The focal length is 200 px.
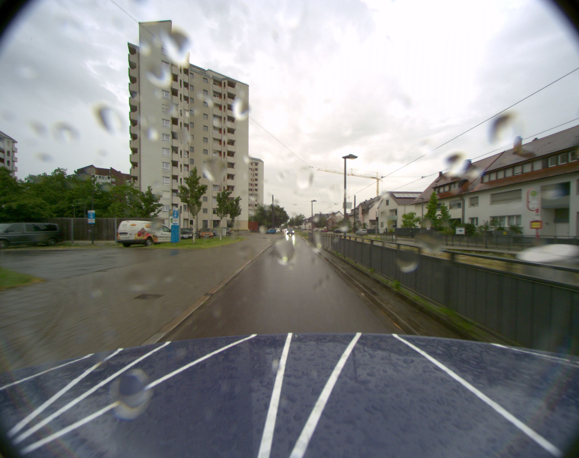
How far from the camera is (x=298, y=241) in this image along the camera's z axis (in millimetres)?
22900

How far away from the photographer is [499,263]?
931cm

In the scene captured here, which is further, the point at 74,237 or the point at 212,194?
the point at 212,194

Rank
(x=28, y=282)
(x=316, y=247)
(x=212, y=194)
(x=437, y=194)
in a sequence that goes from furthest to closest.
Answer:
(x=212, y=194) > (x=437, y=194) > (x=316, y=247) > (x=28, y=282)

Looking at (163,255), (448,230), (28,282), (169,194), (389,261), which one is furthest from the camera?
(169,194)

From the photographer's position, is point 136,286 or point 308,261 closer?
point 136,286

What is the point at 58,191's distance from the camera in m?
43.3

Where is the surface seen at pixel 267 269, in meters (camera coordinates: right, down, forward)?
(-0.91, 1.53, 8.13)

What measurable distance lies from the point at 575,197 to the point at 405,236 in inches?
731

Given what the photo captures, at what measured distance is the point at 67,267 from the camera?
731 centimetres

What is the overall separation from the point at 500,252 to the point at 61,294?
58.0ft

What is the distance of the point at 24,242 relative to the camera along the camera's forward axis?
50.6 ft

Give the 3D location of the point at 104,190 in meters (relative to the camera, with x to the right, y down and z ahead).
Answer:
(-28.84, -6.27, 31.47)

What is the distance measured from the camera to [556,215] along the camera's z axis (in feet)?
65.7

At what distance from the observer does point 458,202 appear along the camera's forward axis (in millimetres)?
30013

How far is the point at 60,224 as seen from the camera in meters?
18.9

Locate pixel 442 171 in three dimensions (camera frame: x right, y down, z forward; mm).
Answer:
(29546, -11572, 39462)

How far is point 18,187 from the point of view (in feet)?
58.5

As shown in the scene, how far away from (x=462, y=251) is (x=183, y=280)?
51.7ft

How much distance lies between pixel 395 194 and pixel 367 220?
1552 cm

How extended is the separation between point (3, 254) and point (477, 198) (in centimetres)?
4730

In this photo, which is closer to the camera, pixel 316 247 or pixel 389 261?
pixel 389 261

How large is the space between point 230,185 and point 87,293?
4476 centimetres
